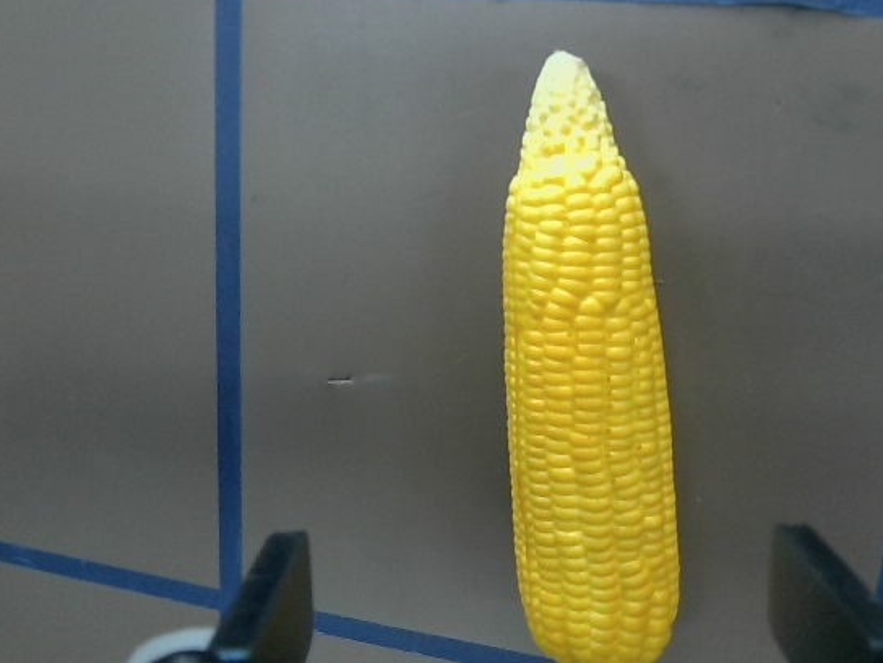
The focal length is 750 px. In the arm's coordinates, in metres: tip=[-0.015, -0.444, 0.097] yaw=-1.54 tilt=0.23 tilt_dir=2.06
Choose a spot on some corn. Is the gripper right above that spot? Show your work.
Corn: pixel (585, 366)
Where the gripper would land: (558, 440)
Offset right in the image ≈ 0.007 m
Offset up in the image ≈ 0.023 m
Image right, in the arm's axes = (cos(yaw), sin(yaw)) = (cos(-1.54), sin(-1.54)) = (0.031, -1.000)
Image up, in the arm's axes = (-sin(yaw), cos(yaw)) = (1.000, 0.031)
Move = offset right × image right + offset up × image up = 0.007 × (0.031, -1.000) + 0.023 × (1.000, 0.031) = (0.023, -0.006) m
Goal = tip + move = (-0.015, -0.444) + (0.023, -0.006) = (0.008, -0.450) m
Length of the move = √(0.023² + (-0.006)²) = 0.024 m
Lined up (within 0.02 m)? 0.024 ≥ 0.02, so no
